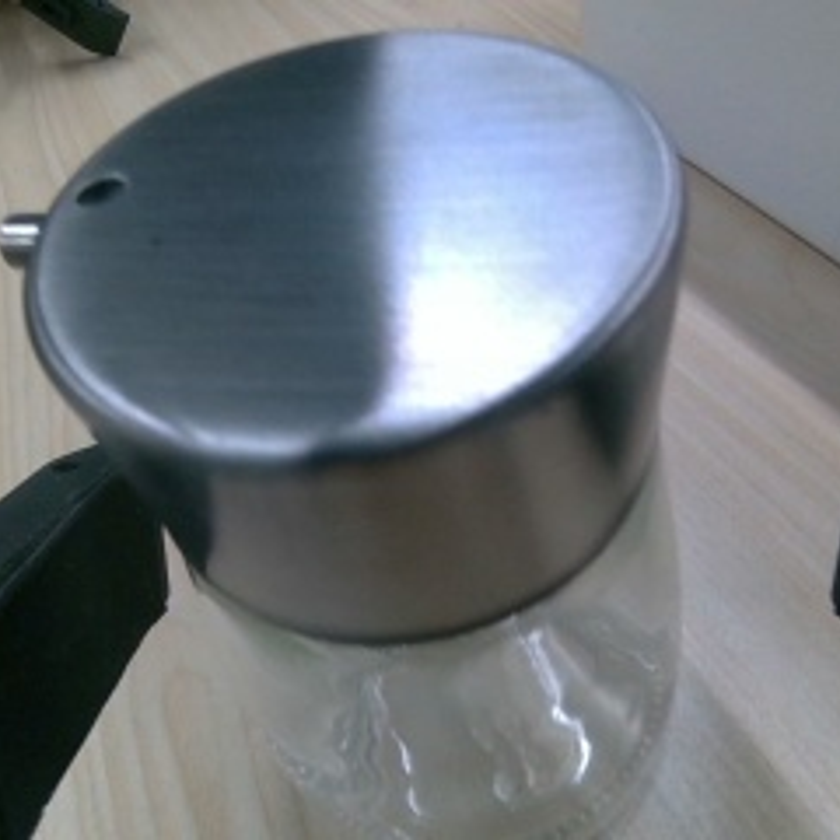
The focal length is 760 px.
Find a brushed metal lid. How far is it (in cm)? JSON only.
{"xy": [351, 288], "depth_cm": 5.3}
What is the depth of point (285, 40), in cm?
31.7
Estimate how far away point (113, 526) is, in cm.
7.9
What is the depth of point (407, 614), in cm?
5.9
